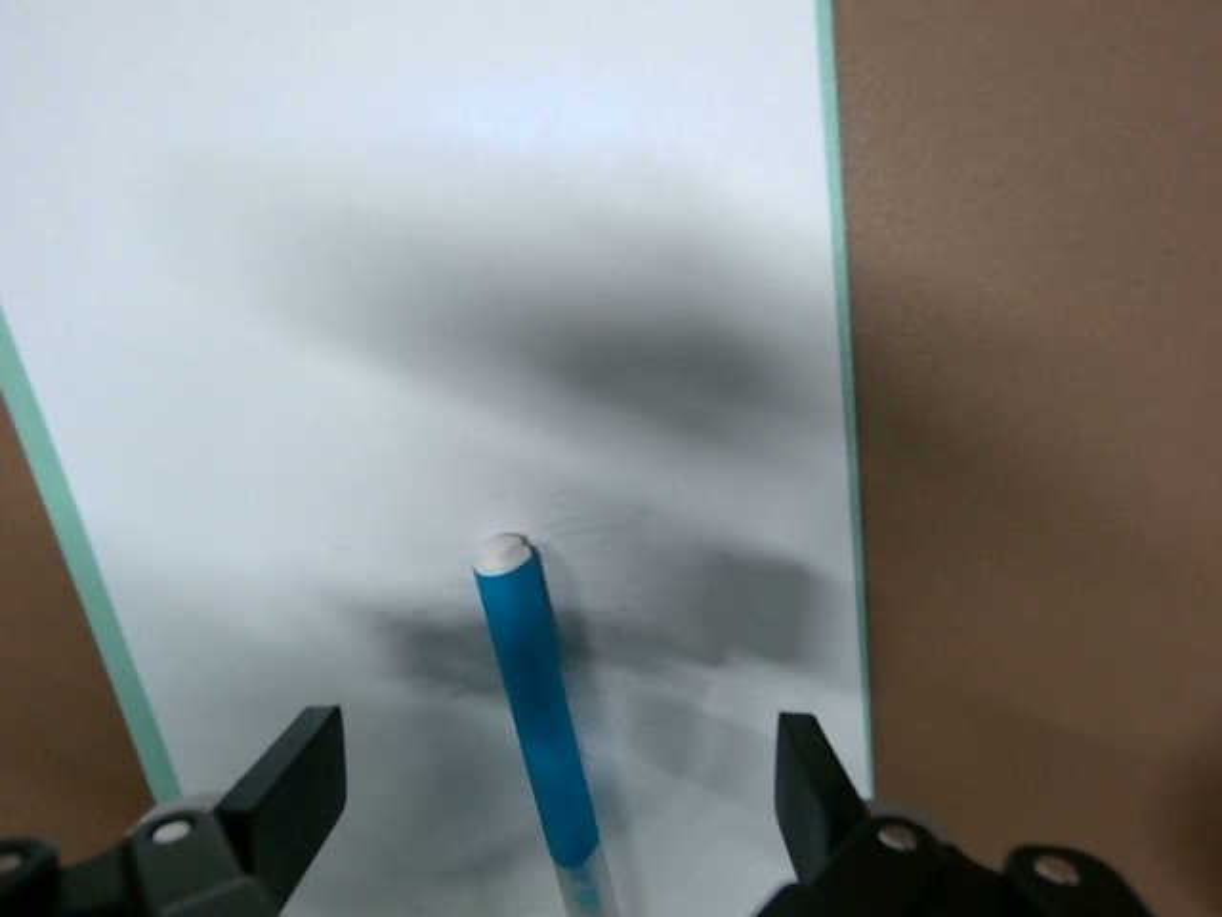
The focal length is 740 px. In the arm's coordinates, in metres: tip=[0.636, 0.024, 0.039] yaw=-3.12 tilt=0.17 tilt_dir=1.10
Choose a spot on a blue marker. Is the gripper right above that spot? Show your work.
Blue marker: at (510, 583)
Going straight down, the gripper lands at: (586, 639)
Gap right in the image ≈ -0.017 m
Gap up in the image ≈ 0.022 m
Image right, in the arm's axes = (cos(yaw), sin(yaw)) = (cos(-3.12), sin(-3.12)) = (-1.000, -0.022)
Image up, in the arm's axes = (-sin(yaw), cos(yaw)) = (0.022, -1.000)
Move = gap right · image right + gap up · image up = -0.017 · (-1.000, -0.022) + 0.022 · (0.022, -1.000) = (0.017, -0.022) m
Target = tip + move = (0.636, 0.024) + (0.017, -0.022) = (0.653, 0.002) m
Length of the move = √(0.017² + (-0.022)²) = 0.028 m
Lined up (within 0.02 m)? 0.028 ≥ 0.02, so no
